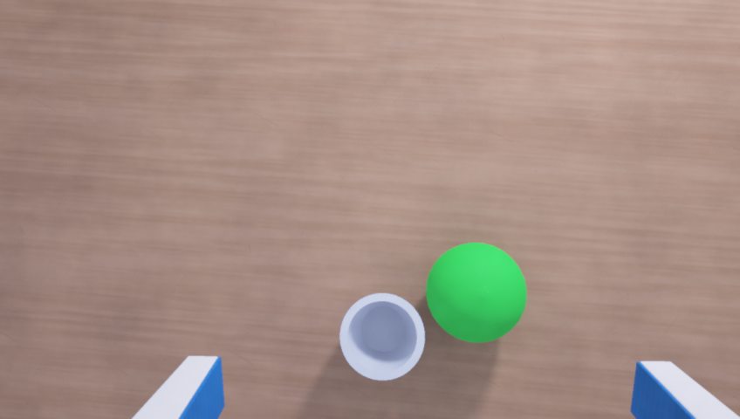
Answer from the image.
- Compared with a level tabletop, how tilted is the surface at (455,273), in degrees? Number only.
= 39
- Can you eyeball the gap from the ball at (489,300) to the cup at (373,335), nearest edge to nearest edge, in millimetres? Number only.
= 9
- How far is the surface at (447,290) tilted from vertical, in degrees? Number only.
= 49
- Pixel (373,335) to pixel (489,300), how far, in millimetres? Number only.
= 99
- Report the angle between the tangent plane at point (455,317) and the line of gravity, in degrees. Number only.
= 47
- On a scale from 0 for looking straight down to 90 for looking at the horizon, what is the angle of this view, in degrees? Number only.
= 8
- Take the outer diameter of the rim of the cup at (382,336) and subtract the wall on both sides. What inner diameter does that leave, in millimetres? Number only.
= 45
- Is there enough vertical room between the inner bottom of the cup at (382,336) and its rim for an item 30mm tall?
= yes
